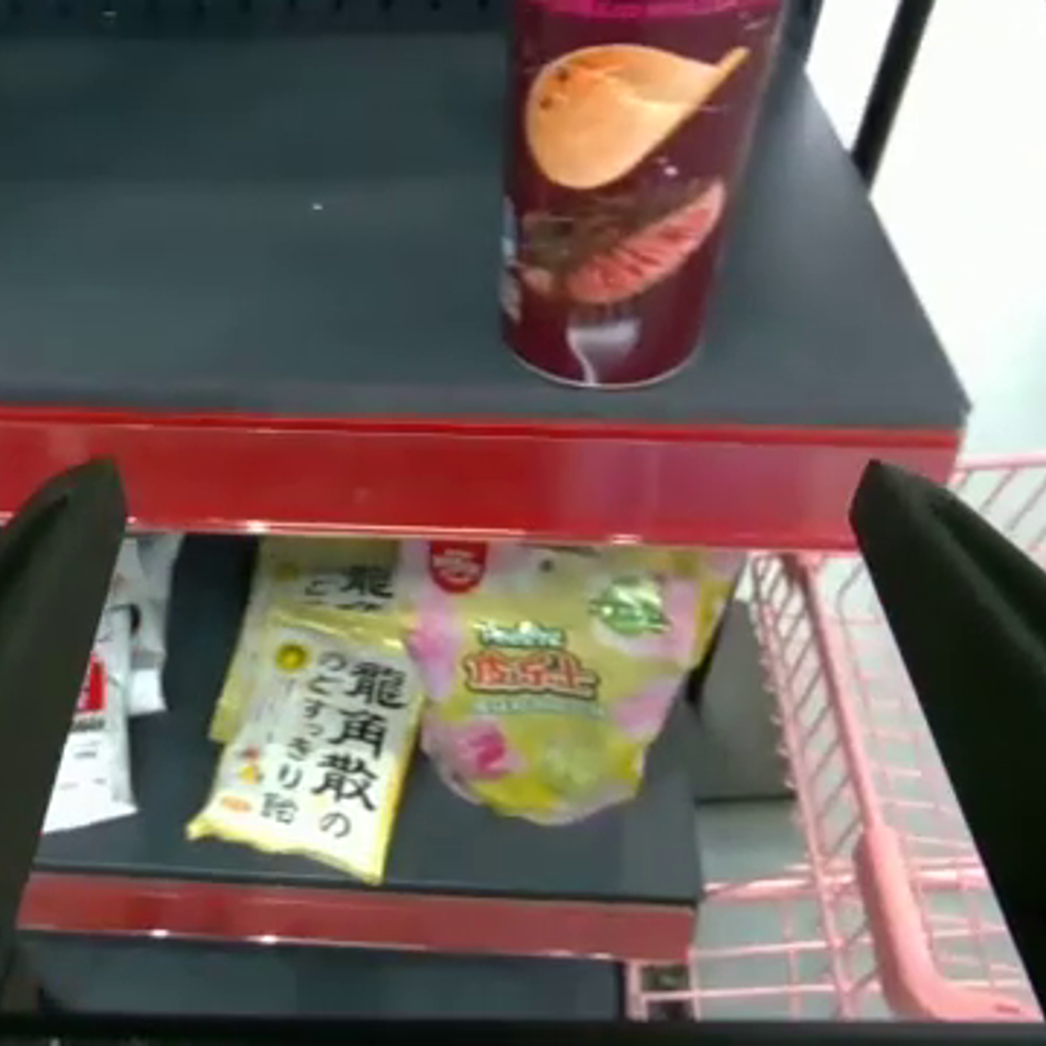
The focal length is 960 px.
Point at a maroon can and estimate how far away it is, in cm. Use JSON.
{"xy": [634, 175], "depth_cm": 23.9}
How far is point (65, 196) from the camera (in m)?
0.396
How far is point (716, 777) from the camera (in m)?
1.172
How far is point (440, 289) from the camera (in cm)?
33.2
